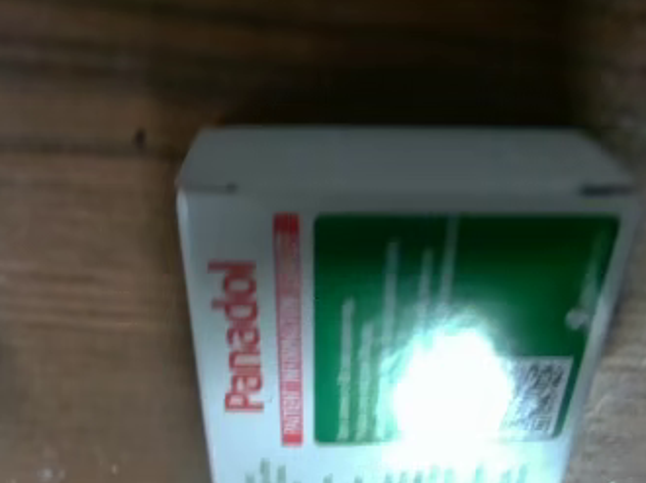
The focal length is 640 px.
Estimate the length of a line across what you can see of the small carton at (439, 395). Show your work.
True span ≈ 5.0 cm
Endpoints: (202, 395), (586, 395)
Apparent span = 586 - 202 = 384 px
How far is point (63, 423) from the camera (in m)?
0.113
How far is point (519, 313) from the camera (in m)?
0.076
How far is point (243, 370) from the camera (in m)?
0.079
